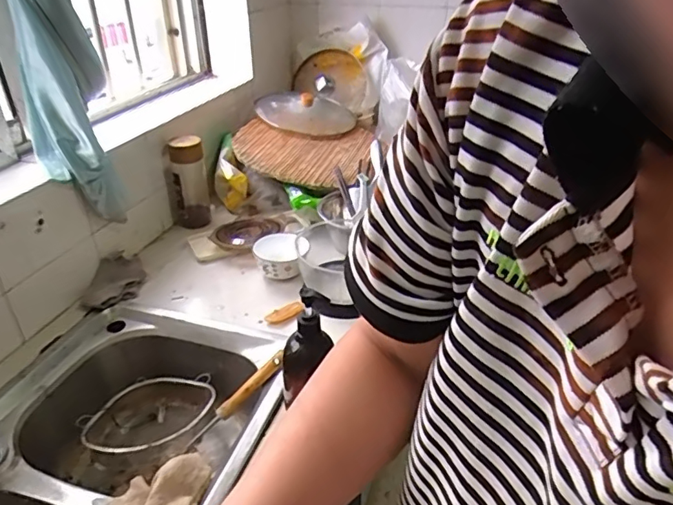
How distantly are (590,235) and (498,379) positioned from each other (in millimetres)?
106

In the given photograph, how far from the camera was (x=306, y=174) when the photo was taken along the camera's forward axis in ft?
3.861

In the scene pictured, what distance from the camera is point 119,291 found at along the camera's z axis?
95.1 cm

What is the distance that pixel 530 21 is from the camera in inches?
8.95

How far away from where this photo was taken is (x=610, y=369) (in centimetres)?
18.1

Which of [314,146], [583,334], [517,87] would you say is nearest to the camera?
[583,334]

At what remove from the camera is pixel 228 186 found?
49.17 inches

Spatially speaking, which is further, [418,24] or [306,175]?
[418,24]

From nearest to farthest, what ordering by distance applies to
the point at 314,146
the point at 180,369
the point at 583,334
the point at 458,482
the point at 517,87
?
the point at 583,334 < the point at 517,87 < the point at 458,482 < the point at 180,369 < the point at 314,146

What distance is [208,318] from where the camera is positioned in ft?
3.006

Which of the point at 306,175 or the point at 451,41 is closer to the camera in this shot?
the point at 451,41

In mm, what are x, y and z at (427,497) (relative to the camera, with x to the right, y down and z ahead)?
(59, 161, 338)

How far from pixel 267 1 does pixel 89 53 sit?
647 millimetres

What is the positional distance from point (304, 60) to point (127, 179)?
31.57 inches

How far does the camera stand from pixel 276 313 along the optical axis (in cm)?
91.9

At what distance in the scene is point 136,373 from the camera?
89.4cm

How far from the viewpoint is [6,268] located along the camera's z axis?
2.667 feet

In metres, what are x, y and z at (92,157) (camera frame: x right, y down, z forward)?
(-0.428, -0.167, 0.903)

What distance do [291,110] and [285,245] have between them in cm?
51.6

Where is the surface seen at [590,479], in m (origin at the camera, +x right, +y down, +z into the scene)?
(0.105, 0.094, 0.213)

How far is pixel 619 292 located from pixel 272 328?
74.3cm

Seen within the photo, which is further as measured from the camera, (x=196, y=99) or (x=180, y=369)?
(x=196, y=99)

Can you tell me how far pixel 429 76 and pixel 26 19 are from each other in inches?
33.06
